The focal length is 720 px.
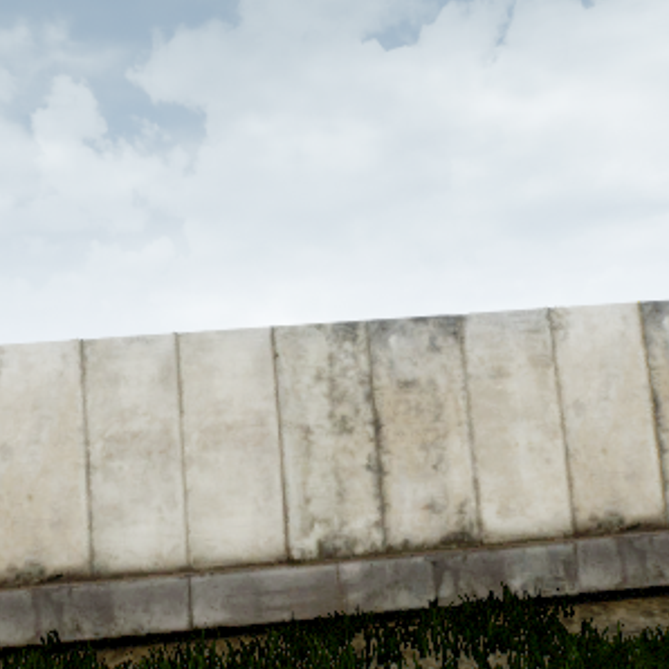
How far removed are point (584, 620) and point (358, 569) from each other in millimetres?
2644

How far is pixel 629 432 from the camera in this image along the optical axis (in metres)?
9.63

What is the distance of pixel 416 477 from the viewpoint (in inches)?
367

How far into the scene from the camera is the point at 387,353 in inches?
369

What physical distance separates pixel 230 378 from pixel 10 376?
2.75 m

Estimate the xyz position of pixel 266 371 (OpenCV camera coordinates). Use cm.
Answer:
(-90, 48, 921)

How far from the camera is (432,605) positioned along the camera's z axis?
9156 millimetres

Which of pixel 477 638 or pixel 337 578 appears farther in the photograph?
pixel 337 578

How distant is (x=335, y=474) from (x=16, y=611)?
4.19 m

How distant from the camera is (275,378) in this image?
9214 millimetres

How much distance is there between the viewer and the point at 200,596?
8.92 m

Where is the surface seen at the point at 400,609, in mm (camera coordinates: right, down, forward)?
(791, 3379, 9046)

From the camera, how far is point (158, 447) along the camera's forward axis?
901 cm

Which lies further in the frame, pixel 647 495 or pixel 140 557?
pixel 647 495

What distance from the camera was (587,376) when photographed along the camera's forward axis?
31.6 ft

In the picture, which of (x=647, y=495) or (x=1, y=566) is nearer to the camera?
(x=1, y=566)

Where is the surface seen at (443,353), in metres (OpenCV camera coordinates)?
(1.40, 0.25, 9.45)

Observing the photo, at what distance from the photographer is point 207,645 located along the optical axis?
880cm

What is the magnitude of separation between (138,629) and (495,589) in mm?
4445

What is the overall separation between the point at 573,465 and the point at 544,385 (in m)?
1.10

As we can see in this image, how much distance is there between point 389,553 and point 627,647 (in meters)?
2.88
